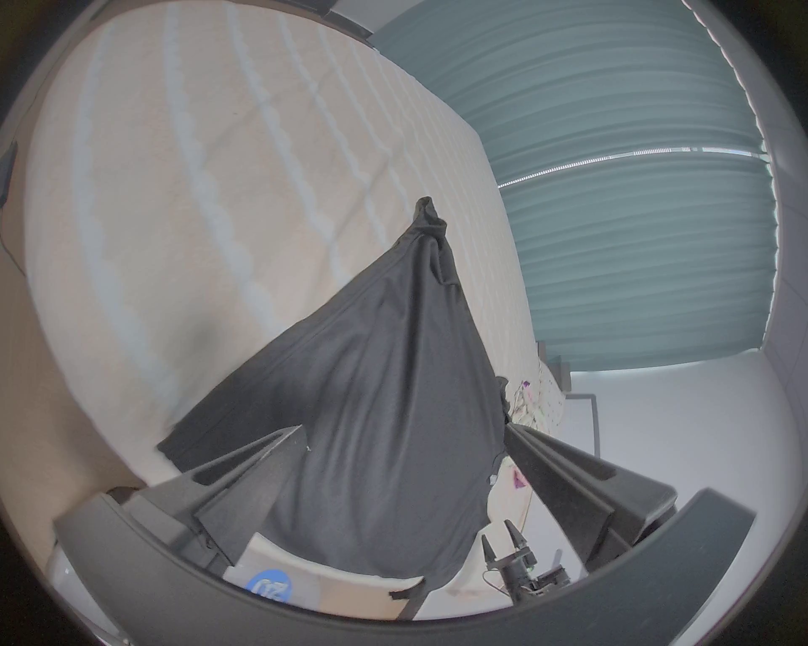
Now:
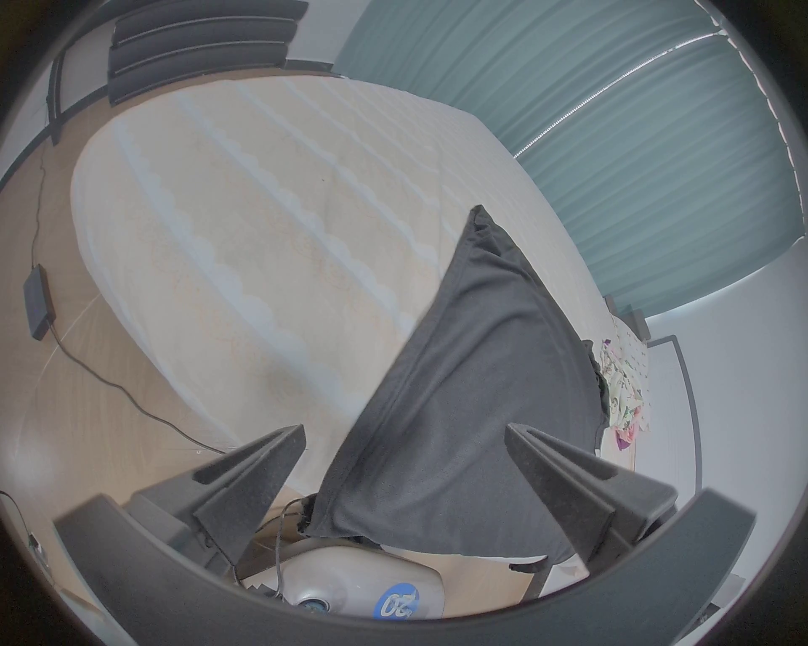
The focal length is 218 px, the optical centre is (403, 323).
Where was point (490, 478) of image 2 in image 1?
[323, 504]
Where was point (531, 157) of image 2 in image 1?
[514, 192]
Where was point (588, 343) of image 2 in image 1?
[503, 381]
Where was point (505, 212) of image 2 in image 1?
[457, 224]
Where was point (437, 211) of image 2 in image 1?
[365, 188]
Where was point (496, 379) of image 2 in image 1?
[361, 394]
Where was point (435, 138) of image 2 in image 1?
[414, 126]
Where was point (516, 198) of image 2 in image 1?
[479, 218]
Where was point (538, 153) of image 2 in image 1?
[522, 191]
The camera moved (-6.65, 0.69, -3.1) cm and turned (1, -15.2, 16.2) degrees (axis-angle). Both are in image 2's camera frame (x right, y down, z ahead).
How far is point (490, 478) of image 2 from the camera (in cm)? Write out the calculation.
Same point in image 1: (323, 504)
Lens distortion: too large to triangulate
Depth ≈ 17.3 cm
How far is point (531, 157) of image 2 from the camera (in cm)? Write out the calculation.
Same point in image 1: (514, 192)
Lens distortion: too large to triangulate
Depth ≈ 109.6 cm
